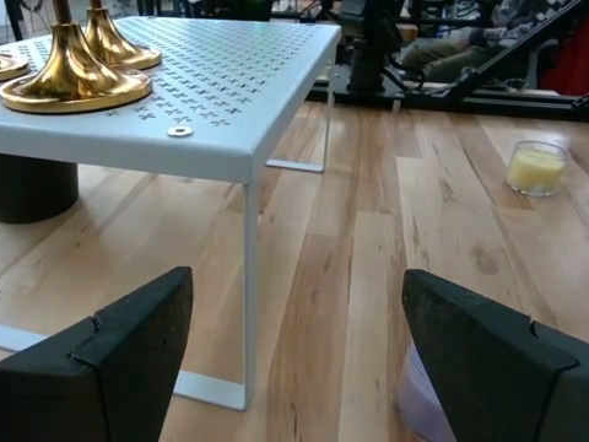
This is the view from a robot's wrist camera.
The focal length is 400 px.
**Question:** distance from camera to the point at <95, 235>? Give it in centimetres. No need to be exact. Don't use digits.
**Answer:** Thirty-five centimetres.

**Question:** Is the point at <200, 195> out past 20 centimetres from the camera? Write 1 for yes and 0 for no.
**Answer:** 1

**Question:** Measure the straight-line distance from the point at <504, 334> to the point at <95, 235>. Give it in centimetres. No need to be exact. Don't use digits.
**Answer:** Thirty-six centimetres.

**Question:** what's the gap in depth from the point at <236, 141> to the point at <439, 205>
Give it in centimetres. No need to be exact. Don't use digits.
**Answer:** Twenty-eight centimetres.

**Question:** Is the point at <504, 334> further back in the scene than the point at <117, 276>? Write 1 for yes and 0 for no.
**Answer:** 0

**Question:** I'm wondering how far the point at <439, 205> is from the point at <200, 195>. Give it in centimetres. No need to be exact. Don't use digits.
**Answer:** Twenty-five centimetres.

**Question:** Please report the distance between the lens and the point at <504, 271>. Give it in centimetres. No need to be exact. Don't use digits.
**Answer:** Thirty-three centimetres.

